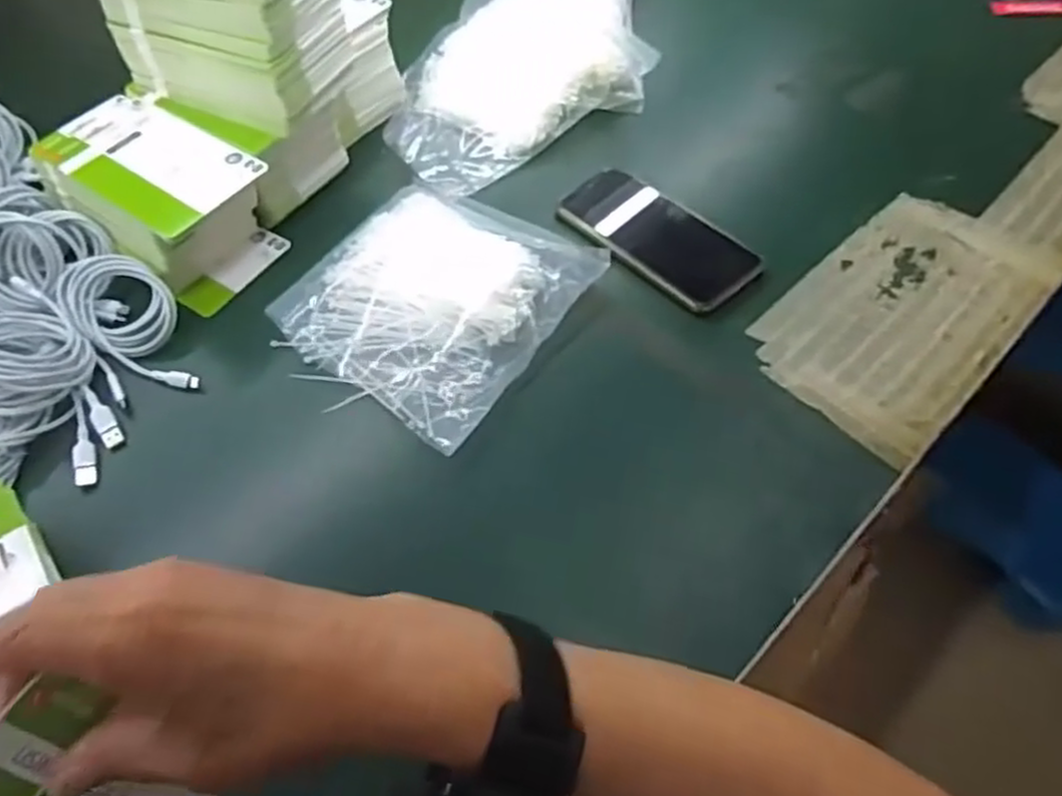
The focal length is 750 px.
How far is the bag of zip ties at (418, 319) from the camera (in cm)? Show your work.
Endpoints: (578, 242), (420, 440)
Real size ≈ 19.9 cm
Size in the image = sqrt((578 - 420)^2 + (440 - 242)^2) = 253 px
Distance = focal length * real size / size in the image = 750 * 19.9 / 253 = 59.0 cm
